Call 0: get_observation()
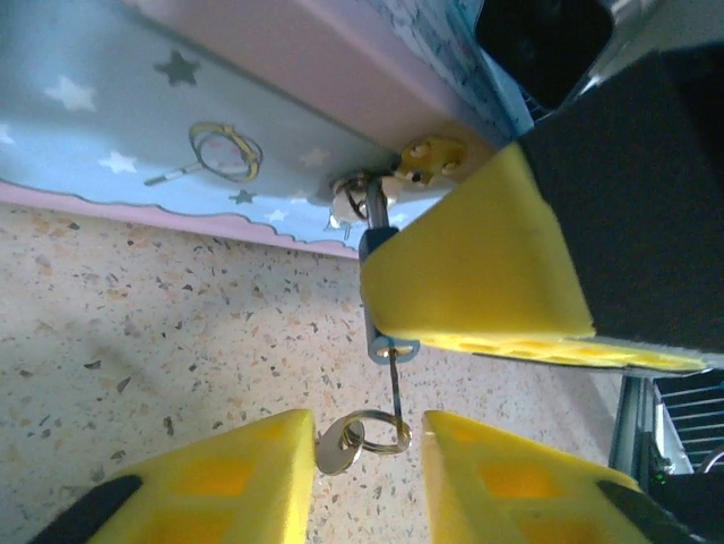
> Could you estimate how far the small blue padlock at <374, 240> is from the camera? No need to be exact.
about 4 inches
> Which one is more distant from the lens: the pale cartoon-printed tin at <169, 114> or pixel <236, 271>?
pixel <236, 271>
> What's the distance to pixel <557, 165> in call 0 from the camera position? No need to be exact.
about 3 inches
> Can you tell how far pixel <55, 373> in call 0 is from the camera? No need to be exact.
about 3 inches
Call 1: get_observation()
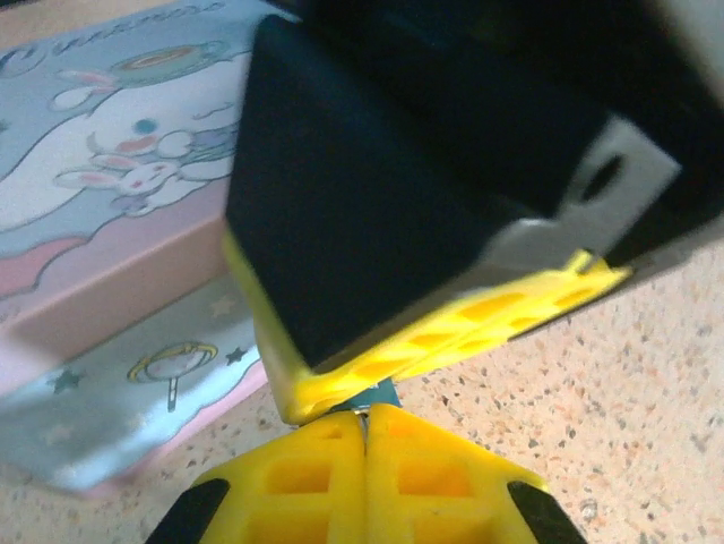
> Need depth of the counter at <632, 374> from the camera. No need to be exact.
about 6 inches
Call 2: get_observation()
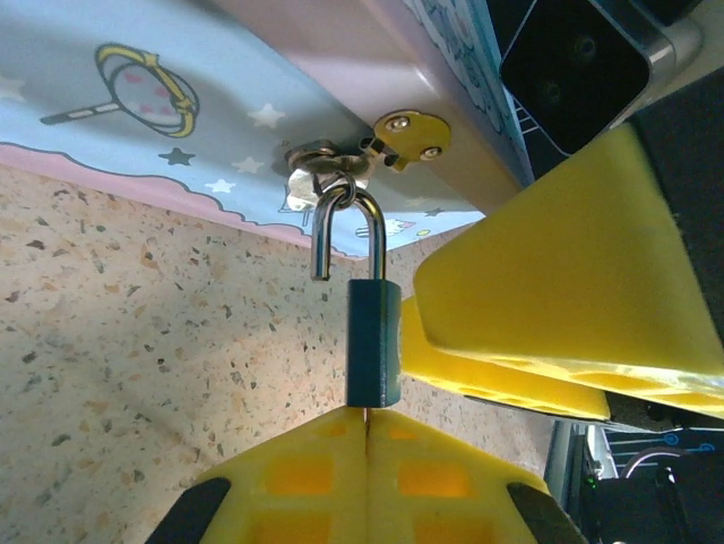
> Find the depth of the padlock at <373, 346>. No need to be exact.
about 4 inches
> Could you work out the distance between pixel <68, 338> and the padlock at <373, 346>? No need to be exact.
about 2 inches
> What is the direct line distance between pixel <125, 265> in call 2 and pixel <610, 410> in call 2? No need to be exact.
about 5 inches
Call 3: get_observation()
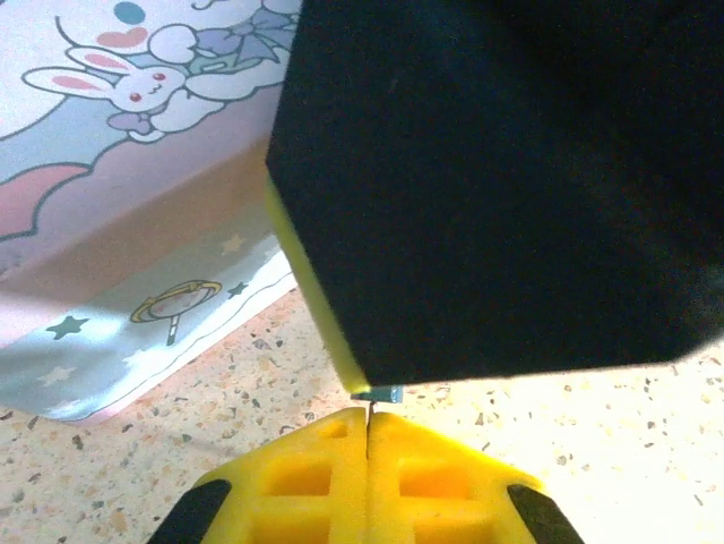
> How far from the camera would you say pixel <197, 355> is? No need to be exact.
about 5 inches
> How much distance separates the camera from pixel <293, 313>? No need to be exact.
about 6 inches
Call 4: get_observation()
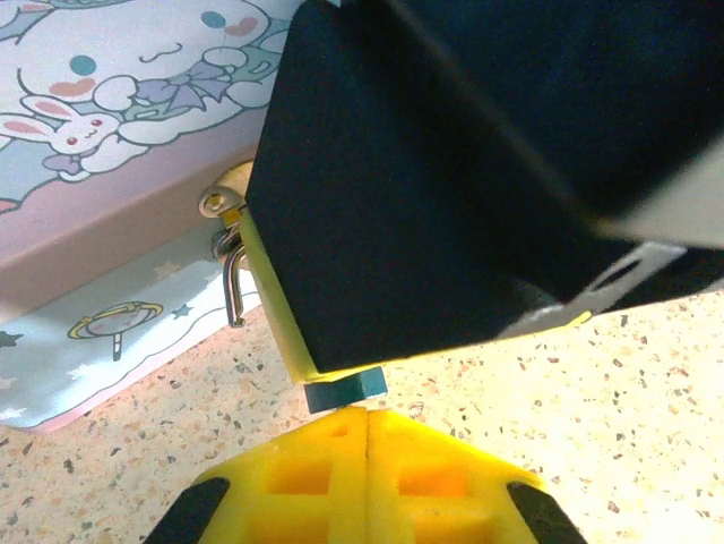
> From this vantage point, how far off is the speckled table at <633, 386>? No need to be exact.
about 6 inches
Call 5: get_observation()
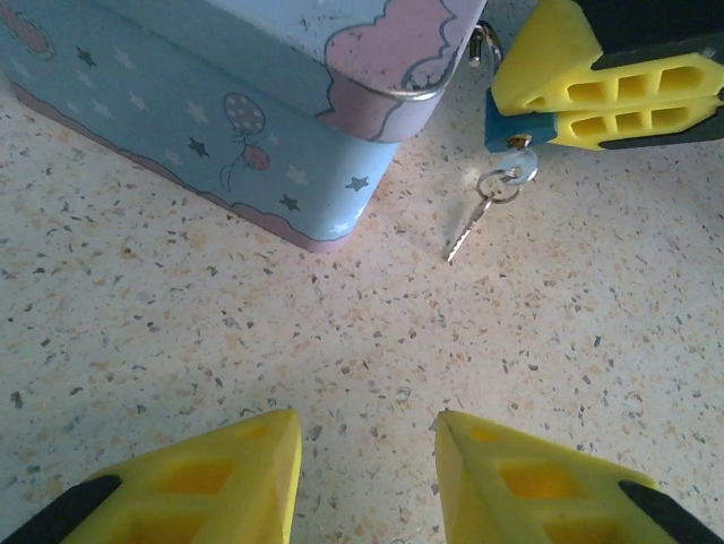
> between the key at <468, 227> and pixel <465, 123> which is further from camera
pixel <465, 123>
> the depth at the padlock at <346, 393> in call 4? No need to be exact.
about 3 inches
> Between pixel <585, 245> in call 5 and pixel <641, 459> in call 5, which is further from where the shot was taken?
pixel <585, 245> in call 5
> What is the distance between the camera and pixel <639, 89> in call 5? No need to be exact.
about 5 inches
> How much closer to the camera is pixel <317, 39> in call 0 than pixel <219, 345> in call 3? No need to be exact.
3 inches
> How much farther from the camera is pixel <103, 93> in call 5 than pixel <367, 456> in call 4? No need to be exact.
2 inches
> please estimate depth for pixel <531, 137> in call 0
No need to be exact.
about 3 inches
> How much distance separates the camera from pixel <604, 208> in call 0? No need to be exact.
about 3 inches
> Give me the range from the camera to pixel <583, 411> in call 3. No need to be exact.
about 5 inches
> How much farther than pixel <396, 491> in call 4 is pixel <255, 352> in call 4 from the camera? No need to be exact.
about 3 inches
